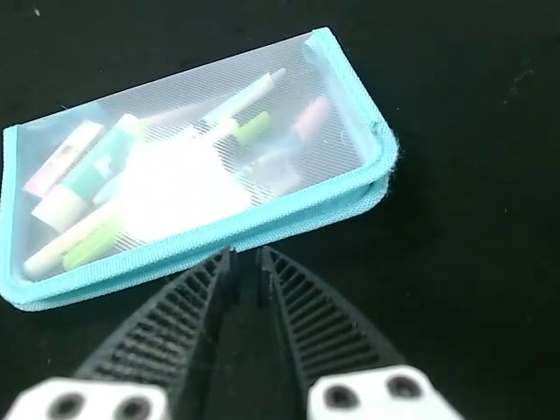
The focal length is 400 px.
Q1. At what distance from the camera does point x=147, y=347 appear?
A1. Approx. 93 mm

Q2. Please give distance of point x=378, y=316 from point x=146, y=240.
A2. Approx. 130 mm

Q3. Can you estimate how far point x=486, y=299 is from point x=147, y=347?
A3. Approx. 160 mm

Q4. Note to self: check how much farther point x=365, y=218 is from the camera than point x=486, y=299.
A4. Approx. 29 mm

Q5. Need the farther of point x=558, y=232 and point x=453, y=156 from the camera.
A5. Point x=453, y=156

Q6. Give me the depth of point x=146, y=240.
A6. Approx. 224 mm

